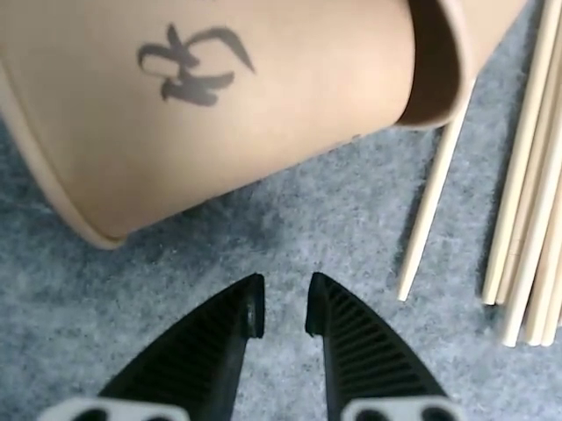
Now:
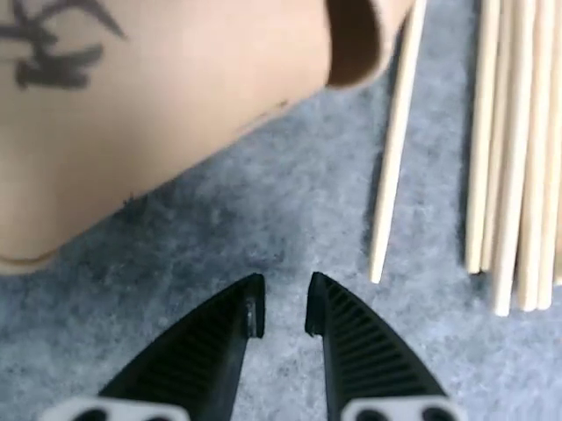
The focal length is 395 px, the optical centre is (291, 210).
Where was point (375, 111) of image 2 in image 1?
[423, 146]
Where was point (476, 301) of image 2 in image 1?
[487, 329]
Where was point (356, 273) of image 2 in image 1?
[384, 289]
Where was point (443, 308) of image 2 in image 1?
[456, 331]
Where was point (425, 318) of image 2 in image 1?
[439, 338]
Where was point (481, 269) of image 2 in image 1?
[496, 302]
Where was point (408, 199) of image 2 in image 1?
[440, 230]
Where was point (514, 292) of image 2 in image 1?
[522, 326]
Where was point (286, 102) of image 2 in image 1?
[359, 133]
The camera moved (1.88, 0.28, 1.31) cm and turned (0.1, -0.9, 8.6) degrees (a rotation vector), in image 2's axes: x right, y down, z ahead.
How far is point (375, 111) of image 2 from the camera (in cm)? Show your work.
In image 1: (423, 146)
Lens distortion: small
Corrected for the turn = (423, 146) rotated by (-0.1, 0.9, -8.6) degrees = (419, 127)
Disparity in x = 419 - 375 = 44 px
Pixels from centre = 419 - 291 = 128 px
Depth = (focal length * move right - pixels from centre * move ahead) / disparity = (395 * 1.88 - 128 * 1.31) / 44 = (742.6 - 167.68) / 44 = 574.92 / 44 = 13.1 cm
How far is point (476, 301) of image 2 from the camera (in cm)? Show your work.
In image 1: (487, 329)
Lens distortion: small
Corrected for the turn = (487, 329) rotated by (-0.1, 0.9, -8.6) degrees = (511, 299)
Disparity in x = 511 - 476 = 35 px
Pixels from centre = 511 - 291 = 220 px
Depth = (focal length * move right - pixels from centre * move ahead) / disparity = (395 * 1.88 - 220 * 1.31) / 35 = (742.6 - 288.2) / 35 = 454.4 / 35 = 13.0 cm
